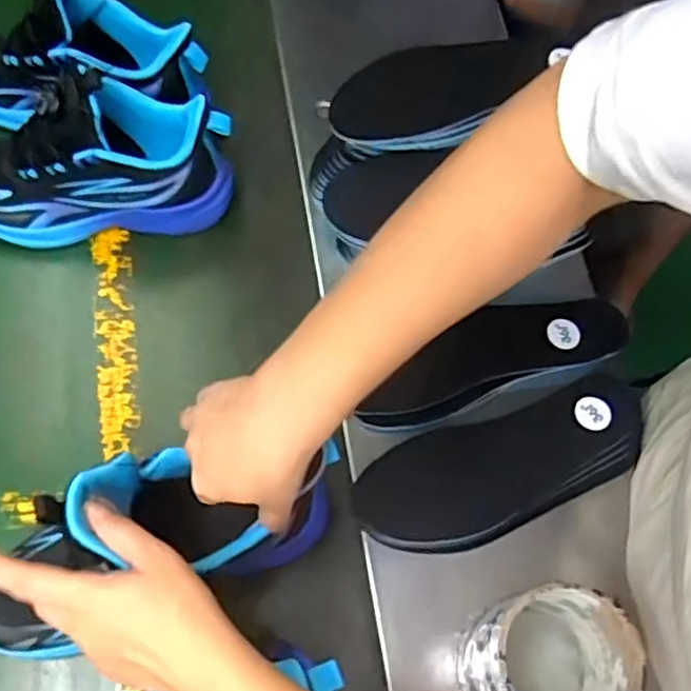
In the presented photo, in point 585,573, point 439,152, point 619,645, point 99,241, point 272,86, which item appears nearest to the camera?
point 619,645

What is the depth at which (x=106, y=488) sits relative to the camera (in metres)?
0.413

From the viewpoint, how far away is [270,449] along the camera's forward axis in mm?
355

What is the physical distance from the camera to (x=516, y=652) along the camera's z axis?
457mm

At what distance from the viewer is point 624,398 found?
55.3 centimetres

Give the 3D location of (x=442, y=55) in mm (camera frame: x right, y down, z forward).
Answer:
(74, -219, 544)

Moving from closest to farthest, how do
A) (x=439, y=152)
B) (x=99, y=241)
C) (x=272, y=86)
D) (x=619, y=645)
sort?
1. (x=619, y=645)
2. (x=439, y=152)
3. (x=99, y=241)
4. (x=272, y=86)

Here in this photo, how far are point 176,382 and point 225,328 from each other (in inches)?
2.60

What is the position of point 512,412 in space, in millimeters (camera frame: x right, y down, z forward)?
(129, 52, 538)

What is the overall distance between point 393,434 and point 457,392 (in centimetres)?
6.2

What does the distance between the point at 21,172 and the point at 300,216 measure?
24.2 centimetres

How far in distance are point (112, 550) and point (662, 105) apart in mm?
336

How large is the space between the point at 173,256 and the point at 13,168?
0.486ft

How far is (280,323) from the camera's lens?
624 mm

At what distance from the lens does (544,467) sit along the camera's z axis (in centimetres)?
53.2

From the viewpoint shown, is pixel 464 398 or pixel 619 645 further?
pixel 464 398

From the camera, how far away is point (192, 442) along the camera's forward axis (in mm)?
383

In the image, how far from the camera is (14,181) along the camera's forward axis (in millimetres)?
597

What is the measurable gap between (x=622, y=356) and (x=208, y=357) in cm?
35.7

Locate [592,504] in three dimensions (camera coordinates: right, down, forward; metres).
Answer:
(0.210, 0.135, 0.587)

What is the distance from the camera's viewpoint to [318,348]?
331 mm

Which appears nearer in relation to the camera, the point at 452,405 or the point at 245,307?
the point at 452,405

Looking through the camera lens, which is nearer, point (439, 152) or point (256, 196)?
point (439, 152)
